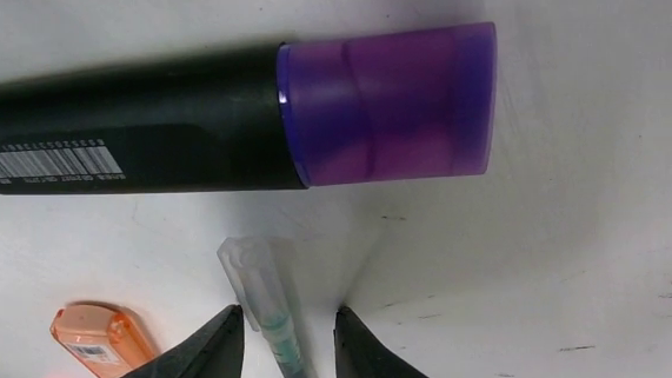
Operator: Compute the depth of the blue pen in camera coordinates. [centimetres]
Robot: I'd estimate 13.0 centimeters.
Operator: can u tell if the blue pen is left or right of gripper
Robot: Left, I think.
